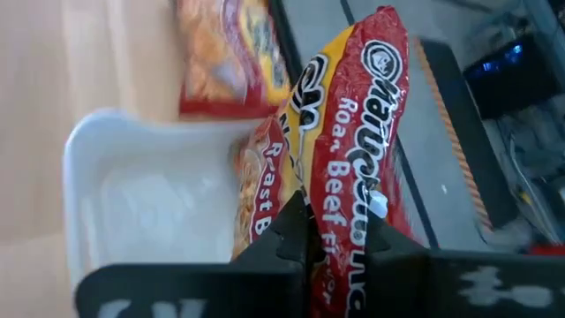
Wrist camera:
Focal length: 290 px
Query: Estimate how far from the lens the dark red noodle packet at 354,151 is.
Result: Maybe 7.5 centimeters.
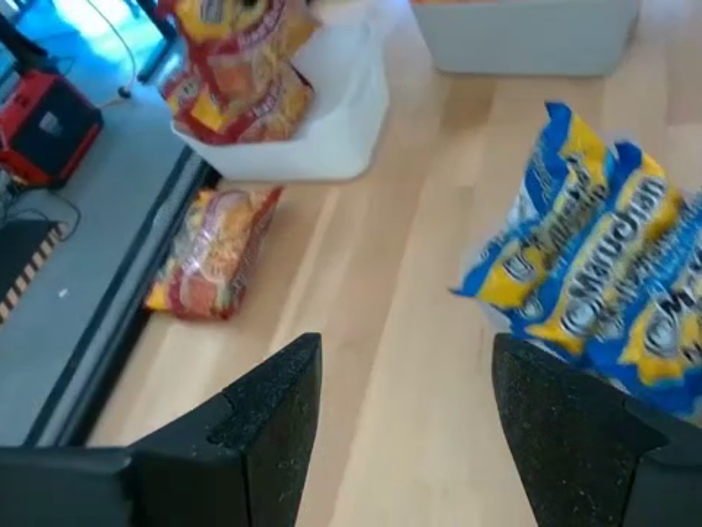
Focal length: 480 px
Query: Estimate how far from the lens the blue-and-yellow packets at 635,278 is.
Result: Maybe 22.4 centimeters.
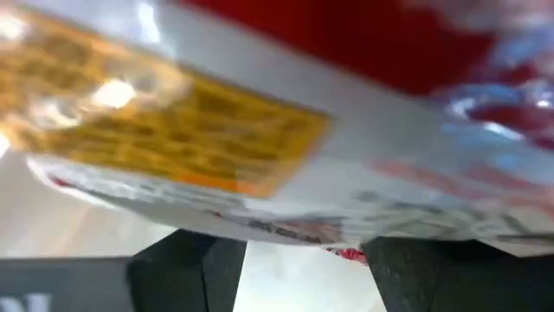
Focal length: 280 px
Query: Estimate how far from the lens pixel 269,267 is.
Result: Maybe 13.3 centimeters.
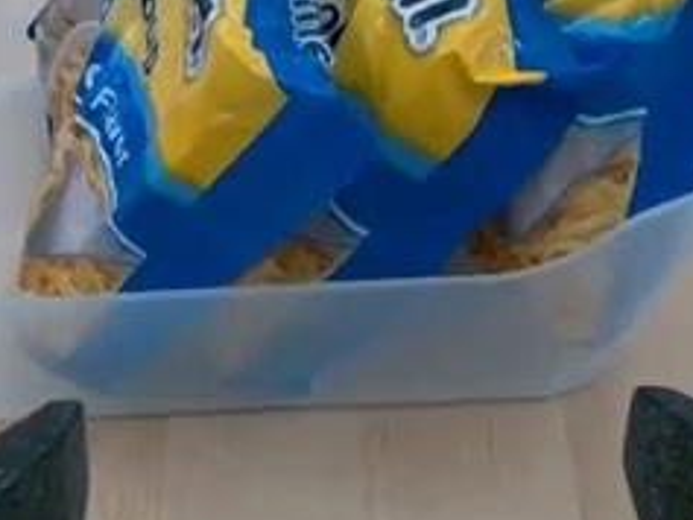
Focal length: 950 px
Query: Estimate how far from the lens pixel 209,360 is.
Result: Maybe 19.8 centimeters.
